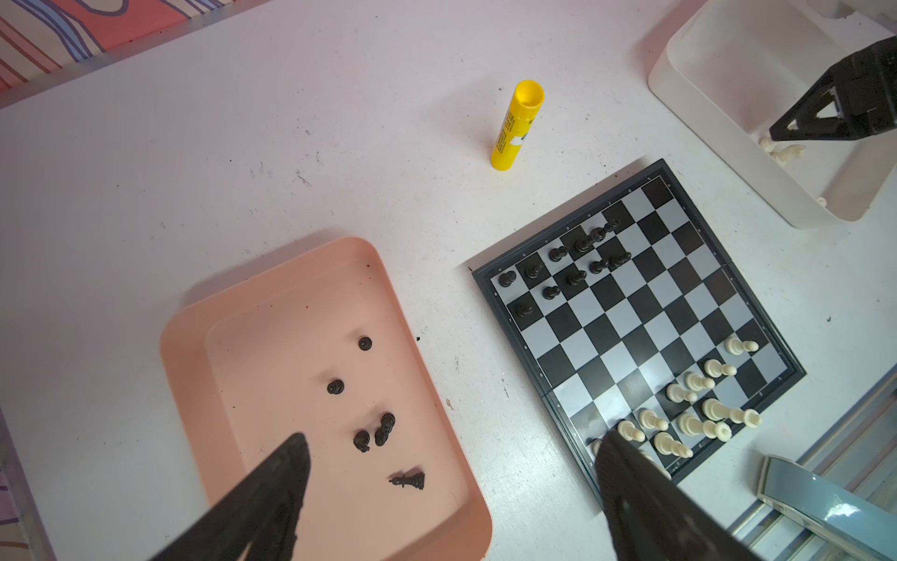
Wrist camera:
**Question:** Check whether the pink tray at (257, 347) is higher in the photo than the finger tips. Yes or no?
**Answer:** yes

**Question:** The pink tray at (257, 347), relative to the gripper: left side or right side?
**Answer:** left

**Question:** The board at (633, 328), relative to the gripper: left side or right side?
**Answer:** right

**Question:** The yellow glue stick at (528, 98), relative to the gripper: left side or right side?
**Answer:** right

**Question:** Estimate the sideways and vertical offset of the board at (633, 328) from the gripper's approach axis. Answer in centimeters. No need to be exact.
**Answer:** right 18 centimeters and down 9 centimeters

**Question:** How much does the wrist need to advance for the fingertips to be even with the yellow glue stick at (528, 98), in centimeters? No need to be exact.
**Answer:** 24 centimeters

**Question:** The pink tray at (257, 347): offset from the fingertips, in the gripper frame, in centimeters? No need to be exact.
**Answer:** left 18 centimeters, down 10 centimeters and forward 17 centimeters

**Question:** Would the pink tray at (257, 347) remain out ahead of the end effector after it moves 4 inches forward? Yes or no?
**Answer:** yes

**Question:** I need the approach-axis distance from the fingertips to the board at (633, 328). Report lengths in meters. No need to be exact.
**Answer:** 0.19 meters

